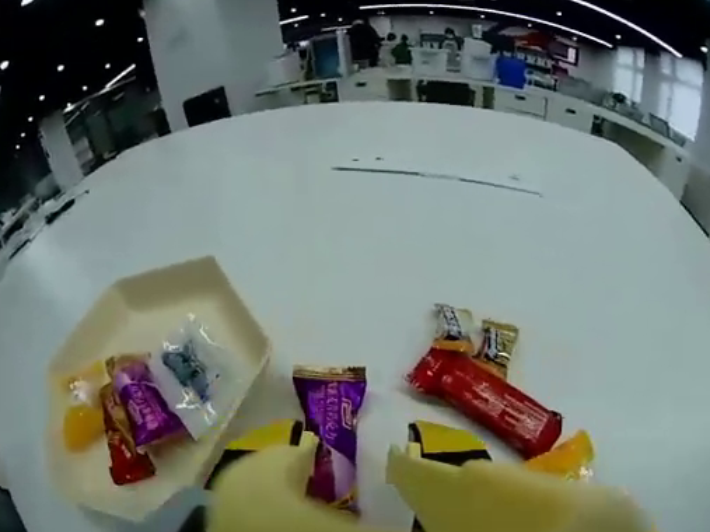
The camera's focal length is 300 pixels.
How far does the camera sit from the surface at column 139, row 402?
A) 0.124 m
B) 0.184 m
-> A
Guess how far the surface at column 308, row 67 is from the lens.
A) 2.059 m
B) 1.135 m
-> A
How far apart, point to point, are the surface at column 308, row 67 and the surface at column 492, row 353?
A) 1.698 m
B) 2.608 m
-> B
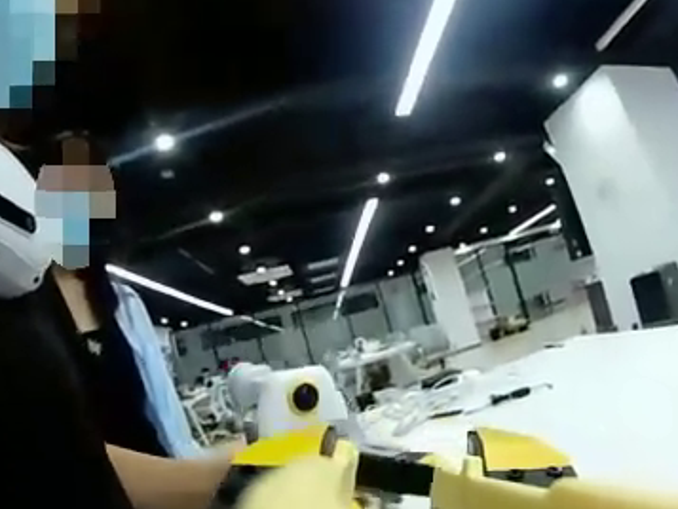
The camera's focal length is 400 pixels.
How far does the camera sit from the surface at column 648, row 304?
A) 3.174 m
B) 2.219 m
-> B
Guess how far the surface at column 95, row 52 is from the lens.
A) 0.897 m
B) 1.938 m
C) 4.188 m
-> B
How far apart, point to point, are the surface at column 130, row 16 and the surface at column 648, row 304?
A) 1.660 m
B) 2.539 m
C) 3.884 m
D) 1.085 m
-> C
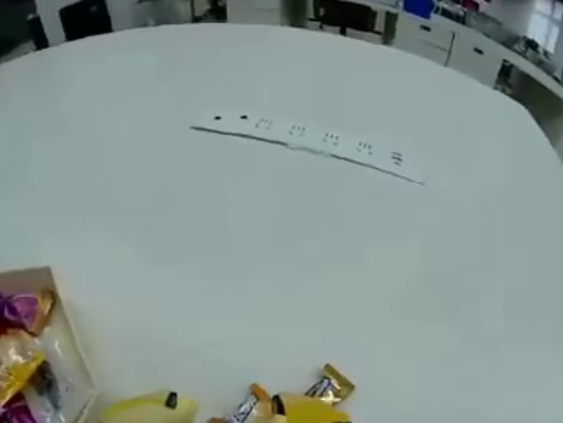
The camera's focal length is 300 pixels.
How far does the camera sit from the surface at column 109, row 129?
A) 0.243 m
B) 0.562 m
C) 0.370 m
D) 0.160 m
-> C
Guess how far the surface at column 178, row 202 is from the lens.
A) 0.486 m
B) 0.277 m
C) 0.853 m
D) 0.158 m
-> B
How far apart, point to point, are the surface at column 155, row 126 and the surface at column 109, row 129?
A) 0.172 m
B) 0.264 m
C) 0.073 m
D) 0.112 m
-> C
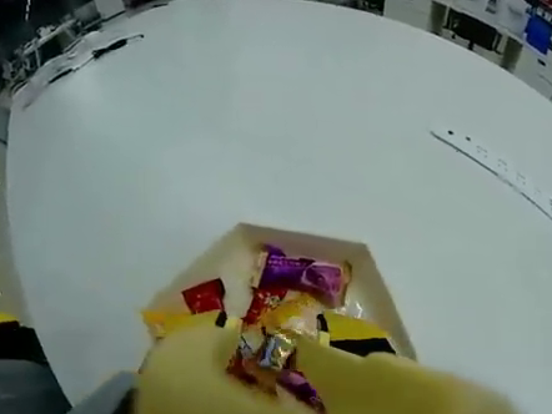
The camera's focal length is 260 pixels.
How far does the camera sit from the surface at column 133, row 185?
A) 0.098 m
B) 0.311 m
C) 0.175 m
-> B
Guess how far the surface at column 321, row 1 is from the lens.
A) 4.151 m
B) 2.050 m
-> B
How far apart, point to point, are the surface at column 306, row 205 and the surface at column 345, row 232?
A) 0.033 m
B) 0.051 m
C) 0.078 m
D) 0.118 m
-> B
